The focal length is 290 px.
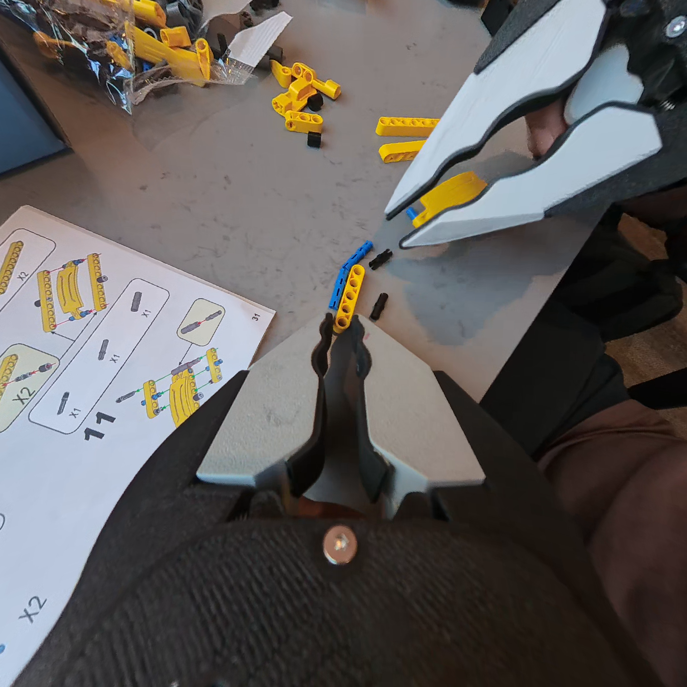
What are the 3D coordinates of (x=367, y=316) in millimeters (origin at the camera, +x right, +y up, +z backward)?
(14, 15, -162)

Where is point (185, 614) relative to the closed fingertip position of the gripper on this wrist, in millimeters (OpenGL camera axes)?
(-23, -55, 110)

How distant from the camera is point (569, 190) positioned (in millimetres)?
121

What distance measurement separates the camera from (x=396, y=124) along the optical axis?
0.651 feet

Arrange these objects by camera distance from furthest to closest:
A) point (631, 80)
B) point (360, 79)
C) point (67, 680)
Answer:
point (360, 79) → point (631, 80) → point (67, 680)

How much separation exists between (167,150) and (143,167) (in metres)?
0.02

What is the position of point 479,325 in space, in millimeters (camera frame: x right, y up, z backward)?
(84, 11, -177)

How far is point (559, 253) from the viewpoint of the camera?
0.21 m

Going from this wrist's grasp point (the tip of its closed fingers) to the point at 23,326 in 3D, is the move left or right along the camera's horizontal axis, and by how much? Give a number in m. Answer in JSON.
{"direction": "left", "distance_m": 0.135}

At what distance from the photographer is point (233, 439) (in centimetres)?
7.2

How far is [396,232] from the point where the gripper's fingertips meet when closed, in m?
0.07

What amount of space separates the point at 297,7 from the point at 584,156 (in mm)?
247

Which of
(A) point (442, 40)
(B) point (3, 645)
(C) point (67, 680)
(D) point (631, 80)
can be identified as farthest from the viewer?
(A) point (442, 40)

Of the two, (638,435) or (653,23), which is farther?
(638,435)

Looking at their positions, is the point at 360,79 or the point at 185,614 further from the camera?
the point at 360,79

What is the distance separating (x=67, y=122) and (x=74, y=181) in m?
0.04

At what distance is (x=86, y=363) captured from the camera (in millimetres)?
123

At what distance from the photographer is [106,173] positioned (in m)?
0.15

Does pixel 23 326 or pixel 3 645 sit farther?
pixel 23 326

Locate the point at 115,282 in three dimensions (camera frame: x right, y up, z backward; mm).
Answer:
(-107, 29, -135)

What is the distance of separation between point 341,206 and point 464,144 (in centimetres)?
7.5

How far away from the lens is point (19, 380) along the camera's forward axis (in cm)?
11.6

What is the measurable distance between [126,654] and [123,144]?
0.695 feet

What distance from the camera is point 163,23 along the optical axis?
167mm

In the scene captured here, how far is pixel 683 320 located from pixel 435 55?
169.2 centimetres

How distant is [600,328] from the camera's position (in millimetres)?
663

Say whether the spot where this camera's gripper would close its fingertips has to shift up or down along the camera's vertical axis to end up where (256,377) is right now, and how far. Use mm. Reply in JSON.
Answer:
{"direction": "down", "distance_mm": 26}
